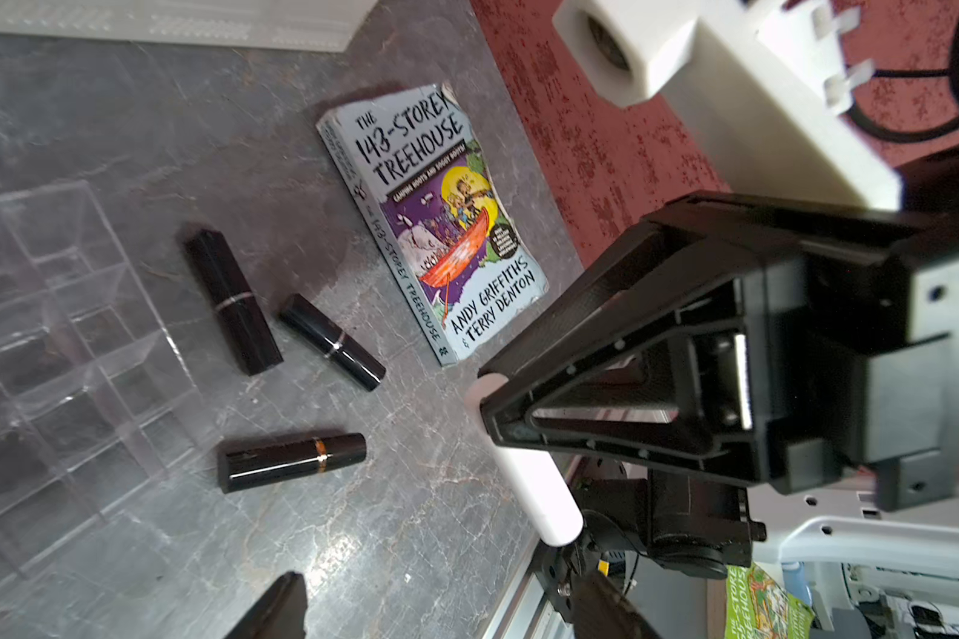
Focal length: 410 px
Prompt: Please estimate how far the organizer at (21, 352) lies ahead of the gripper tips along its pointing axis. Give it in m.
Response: 0.091

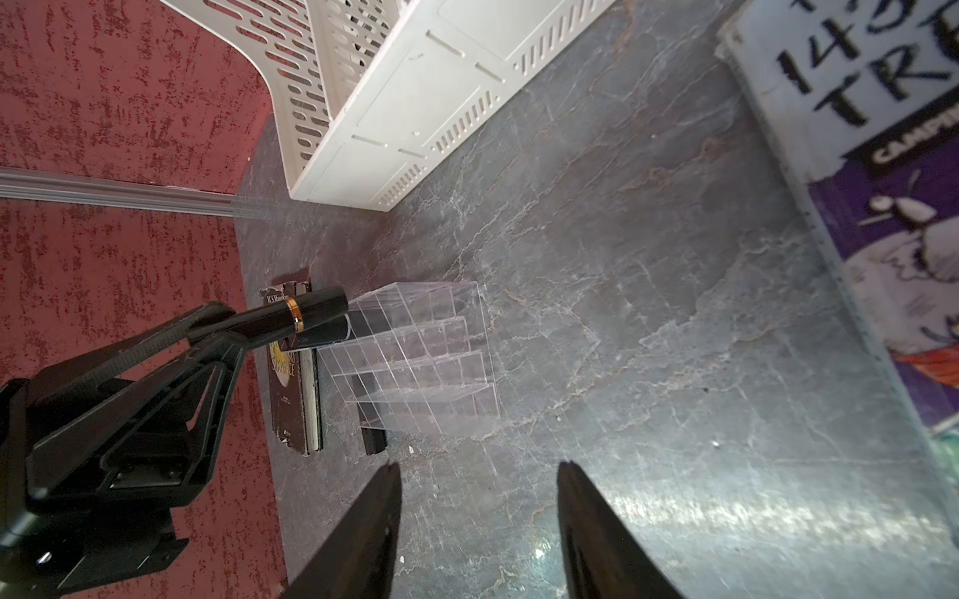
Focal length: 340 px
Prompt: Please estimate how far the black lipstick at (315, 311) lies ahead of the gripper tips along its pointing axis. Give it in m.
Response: 0.113

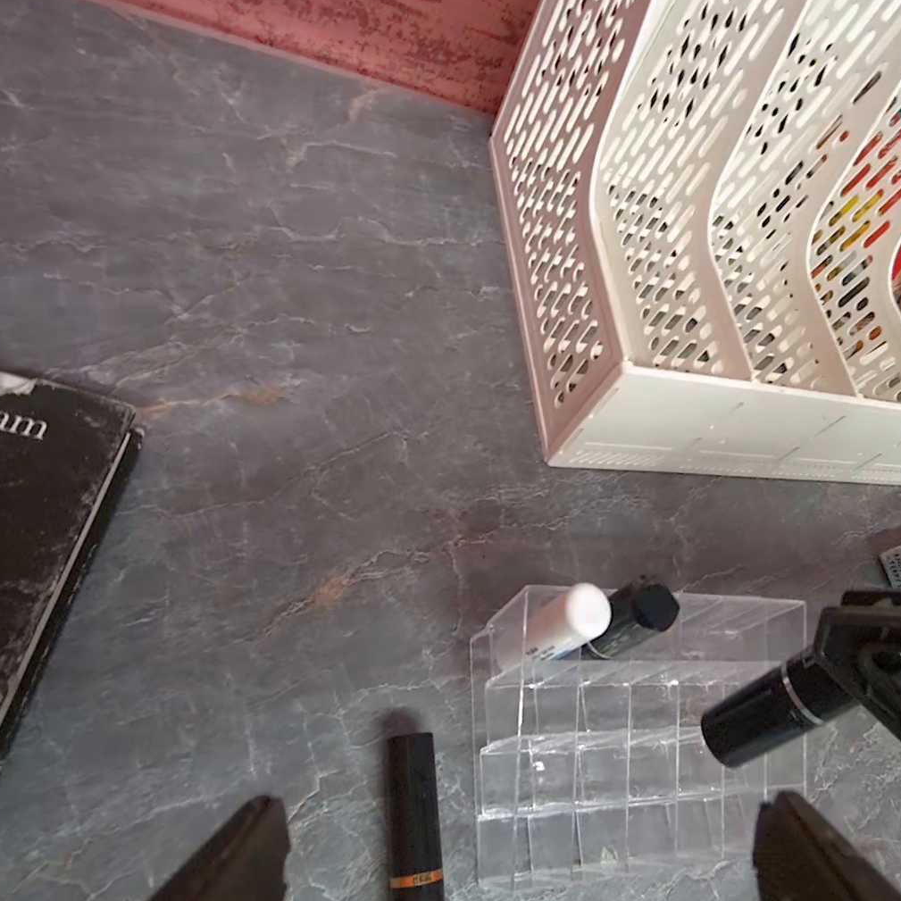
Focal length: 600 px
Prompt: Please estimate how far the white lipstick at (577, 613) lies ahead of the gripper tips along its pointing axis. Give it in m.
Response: 0.104

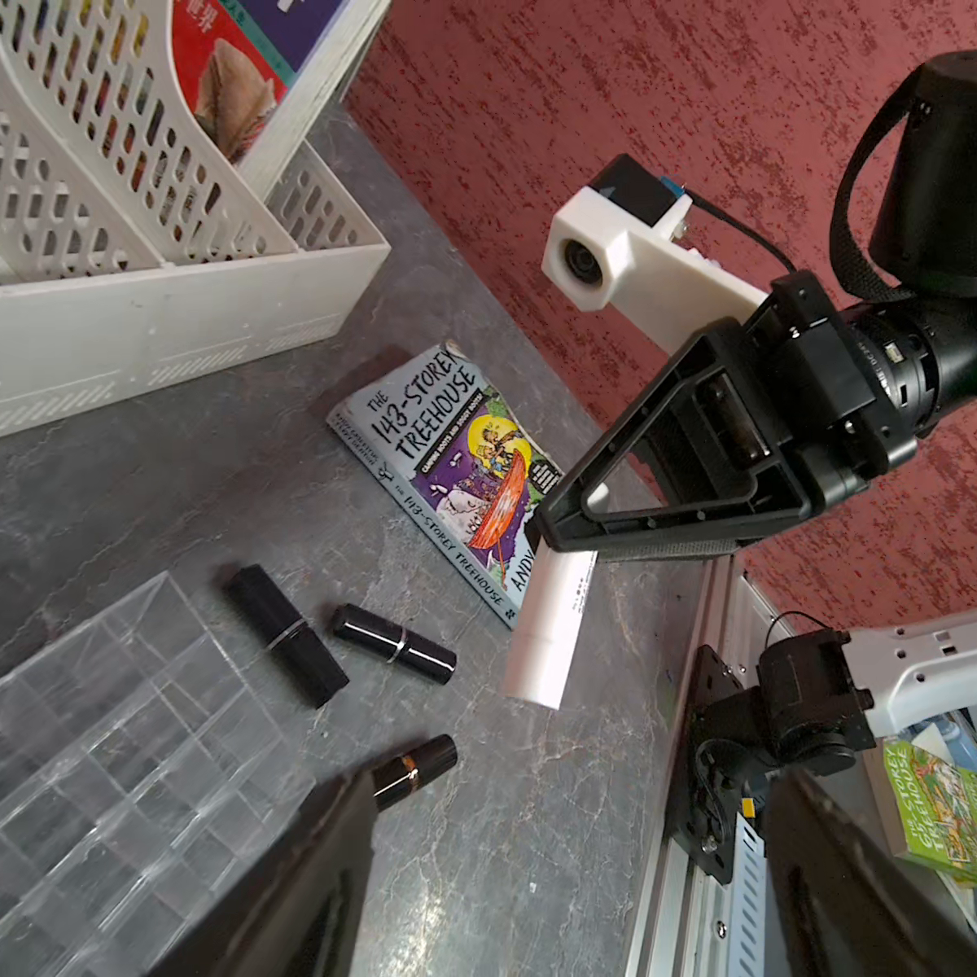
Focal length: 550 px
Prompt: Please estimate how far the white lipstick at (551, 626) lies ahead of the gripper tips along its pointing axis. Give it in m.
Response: 0.065

